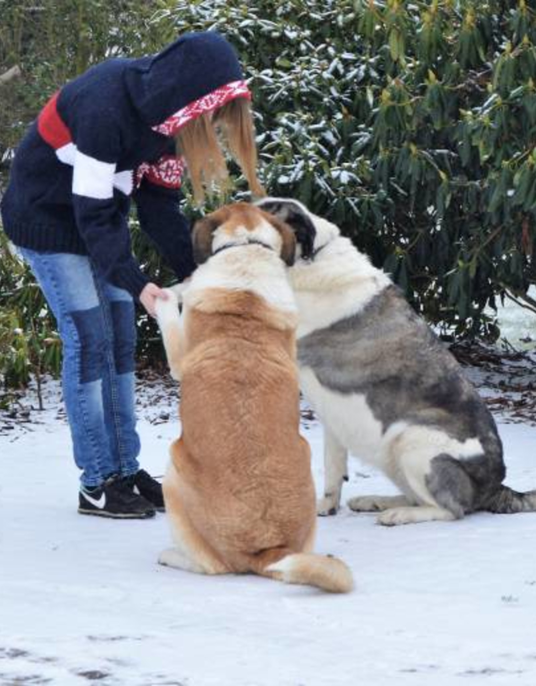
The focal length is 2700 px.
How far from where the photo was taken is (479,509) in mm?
11516

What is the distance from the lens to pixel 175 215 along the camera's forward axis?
11.7 m

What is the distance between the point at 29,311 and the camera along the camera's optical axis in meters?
18.2

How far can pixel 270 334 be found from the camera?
9.50 meters

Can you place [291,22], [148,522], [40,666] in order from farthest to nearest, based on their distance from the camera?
[291,22]
[148,522]
[40,666]

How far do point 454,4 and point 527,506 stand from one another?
476cm

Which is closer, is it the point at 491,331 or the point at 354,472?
the point at 354,472

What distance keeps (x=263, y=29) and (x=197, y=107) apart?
7.24 metres

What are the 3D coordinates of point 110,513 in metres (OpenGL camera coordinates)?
(-0.66, -0.72, -11.37)

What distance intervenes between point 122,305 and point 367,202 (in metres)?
5.53

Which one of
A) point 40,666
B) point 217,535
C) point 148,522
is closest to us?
point 40,666

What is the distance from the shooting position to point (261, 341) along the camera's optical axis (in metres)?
9.44

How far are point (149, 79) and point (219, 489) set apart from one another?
5.87ft

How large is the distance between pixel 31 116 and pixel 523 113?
50.8 ft

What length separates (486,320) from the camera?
62.0 feet

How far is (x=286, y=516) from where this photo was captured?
9.11 metres

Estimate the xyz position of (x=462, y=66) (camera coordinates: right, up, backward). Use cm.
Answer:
(112, 160, -1560)

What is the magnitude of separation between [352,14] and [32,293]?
115 inches

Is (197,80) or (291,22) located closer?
(197,80)

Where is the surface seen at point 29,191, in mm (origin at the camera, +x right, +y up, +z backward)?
(-956, 607, -10836)

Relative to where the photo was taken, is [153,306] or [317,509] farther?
[317,509]

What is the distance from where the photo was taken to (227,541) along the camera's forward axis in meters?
9.16

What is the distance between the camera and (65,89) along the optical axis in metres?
10.6
